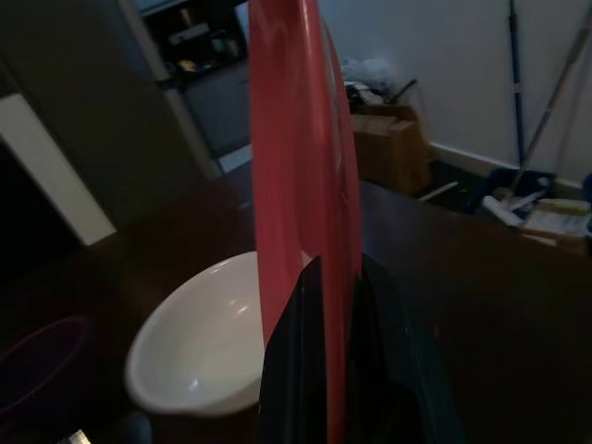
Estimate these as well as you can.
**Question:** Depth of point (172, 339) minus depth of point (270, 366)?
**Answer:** The front-to-back separation from point (270, 366) back to point (172, 339) is 24.1 cm.

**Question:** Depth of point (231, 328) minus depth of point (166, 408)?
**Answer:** The front-to-back separation from point (166, 408) back to point (231, 328) is 8.8 cm.

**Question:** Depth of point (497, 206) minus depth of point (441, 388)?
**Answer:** The front-to-back separation from point (441, 388) back to point (497, 206) is 128.1 cm.

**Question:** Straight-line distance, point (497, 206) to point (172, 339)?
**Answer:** In the real scene, point (497, 206) and point (172, 339) are separated by 133.2 cm, point to point.

